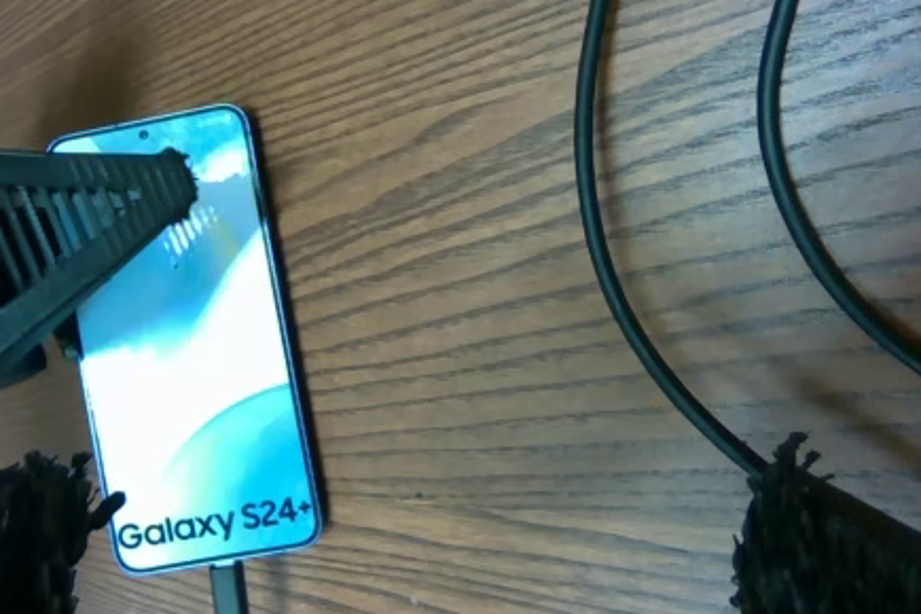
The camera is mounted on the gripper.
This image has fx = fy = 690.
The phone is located 0.175 m from the end effector's fingertips.
